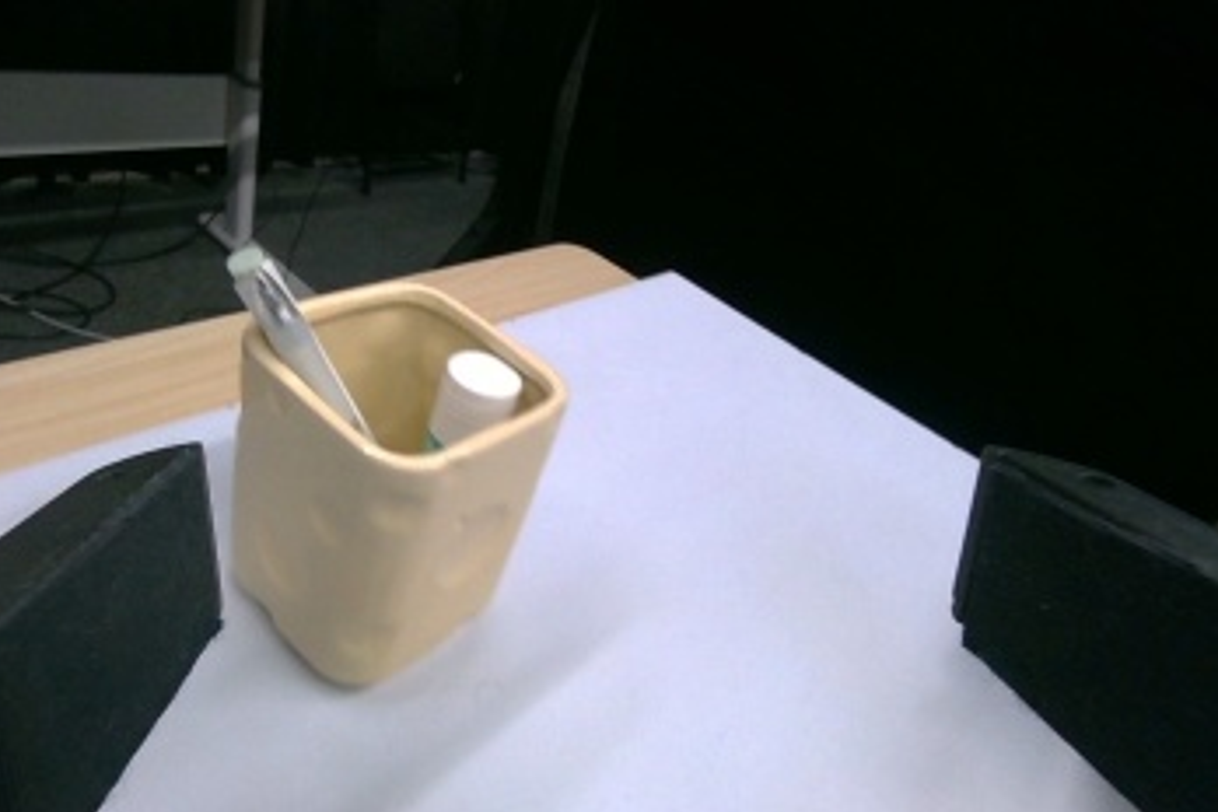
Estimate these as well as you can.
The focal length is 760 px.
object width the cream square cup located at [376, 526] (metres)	0.099
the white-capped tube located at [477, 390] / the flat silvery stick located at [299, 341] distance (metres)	0.058
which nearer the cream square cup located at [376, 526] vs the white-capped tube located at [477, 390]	cream square cup
